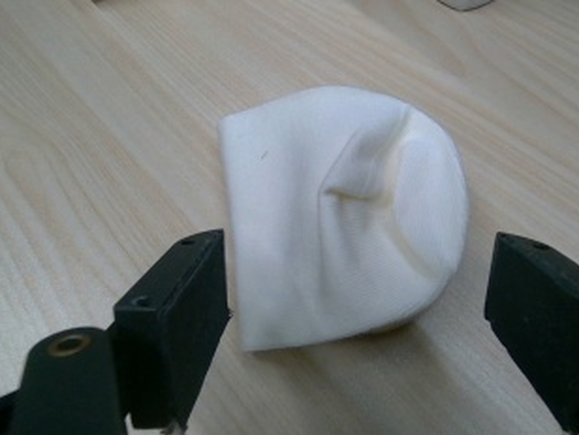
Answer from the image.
I'd like to know the width of the white cloth located at (343, 166). [inches] Return JSON.
Answer: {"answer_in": 2.9}
